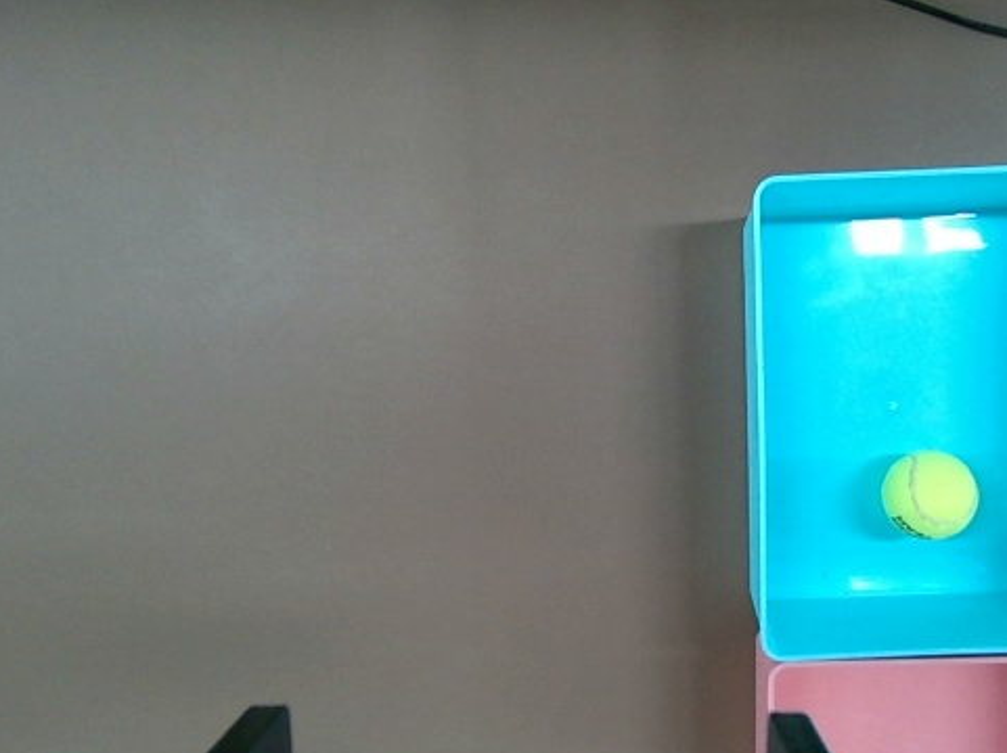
Q: So how far is the blue bin near x=761, y=413 from the ball near x=930, y=498?
A: 11.2 inches
B: 3.1 inches
C: 5.9 inches
D: 1.6 inches
A: C
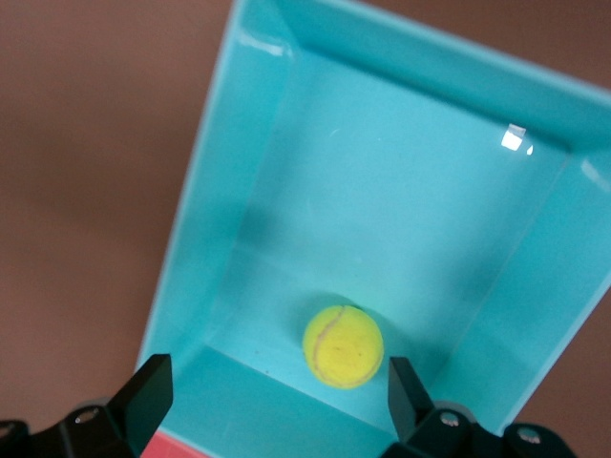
Q: So how far is the tennis ball near x=344, y=345 from the blue bin near x=191, y=200?
A: 4.0 inches
B: 6.3 inches
C: 2.6 inches
D: 9.8 inches
A: B
